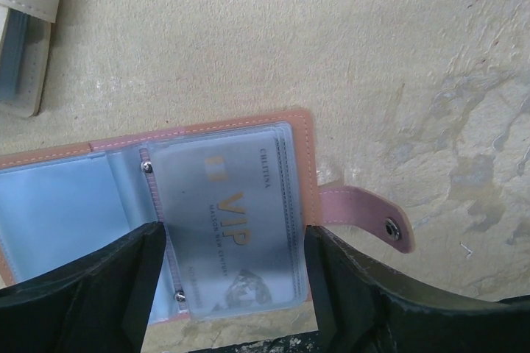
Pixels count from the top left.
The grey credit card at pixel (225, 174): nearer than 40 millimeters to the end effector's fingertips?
yep
